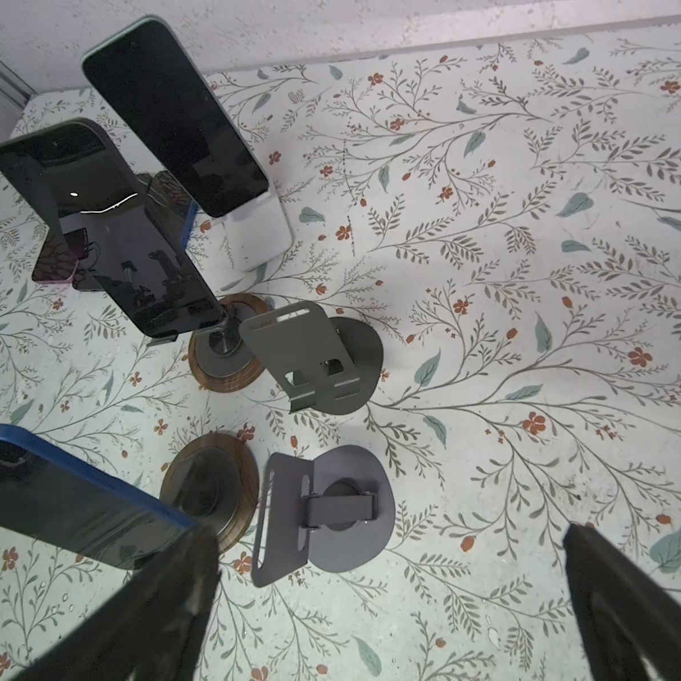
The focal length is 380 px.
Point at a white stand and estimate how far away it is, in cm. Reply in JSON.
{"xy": [258, 236], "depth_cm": 40.2}
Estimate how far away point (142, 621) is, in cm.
6.8
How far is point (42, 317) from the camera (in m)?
0.451
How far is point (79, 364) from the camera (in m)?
0.412
